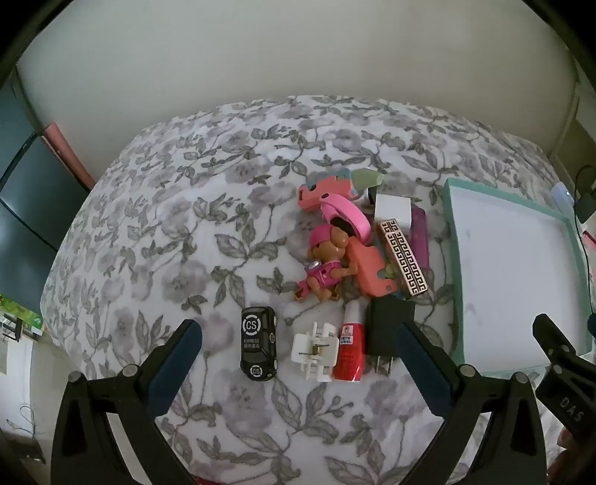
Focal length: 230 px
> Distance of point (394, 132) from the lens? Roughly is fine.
~33 cm
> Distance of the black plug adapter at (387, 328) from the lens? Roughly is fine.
~18 cm
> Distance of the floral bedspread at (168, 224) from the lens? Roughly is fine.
~31 cm
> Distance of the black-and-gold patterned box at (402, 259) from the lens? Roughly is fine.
~20 cm
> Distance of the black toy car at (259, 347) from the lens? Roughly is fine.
~19 cm
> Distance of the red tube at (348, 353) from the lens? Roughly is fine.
~18 cm
